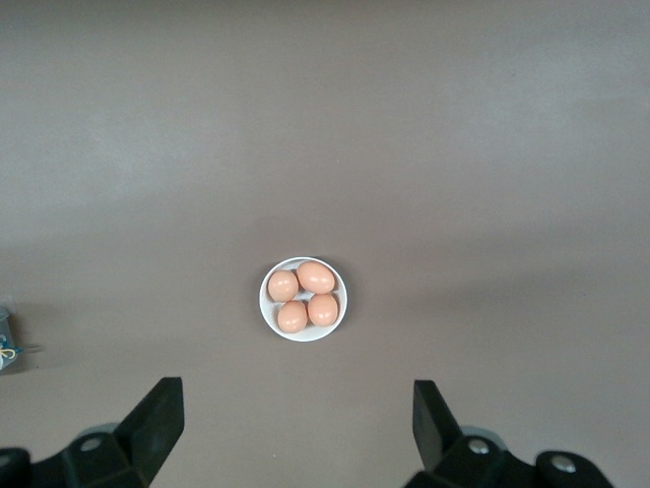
How far in the gripper's pointing direction does the orange-brown egg at (282,282) lie beyond the fingertips (meters)? Approx. 0.366 metres
Left/right offset of the orange-brown egg at (282,282) with respect to the end effector (meters)? Left 0.046 metres
Sighting down the gripper, is the topmost egg at (315,277) within 0.01 metres of that line? Reply YES or NO. NO
